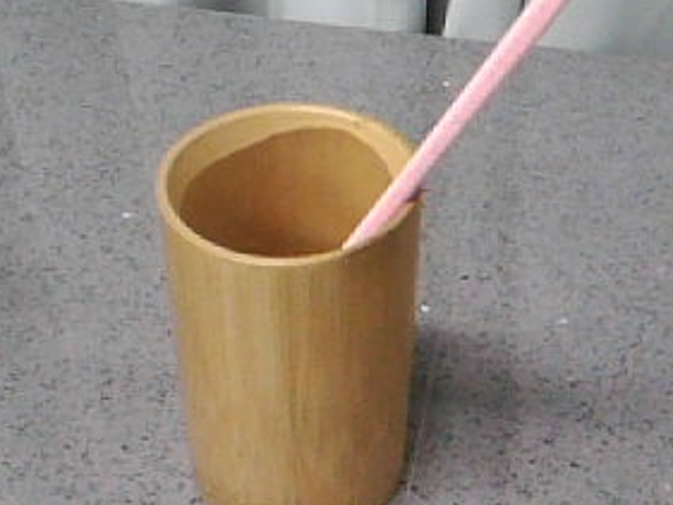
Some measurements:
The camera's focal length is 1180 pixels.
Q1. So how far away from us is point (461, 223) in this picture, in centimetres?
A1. 55.1 cm

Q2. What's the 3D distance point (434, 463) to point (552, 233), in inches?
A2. 6.1 in

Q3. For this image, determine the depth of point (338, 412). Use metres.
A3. 0.363 m

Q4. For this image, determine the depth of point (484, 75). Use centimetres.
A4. 31.1 cm

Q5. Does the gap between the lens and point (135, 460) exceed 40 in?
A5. no

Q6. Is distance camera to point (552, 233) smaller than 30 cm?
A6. no

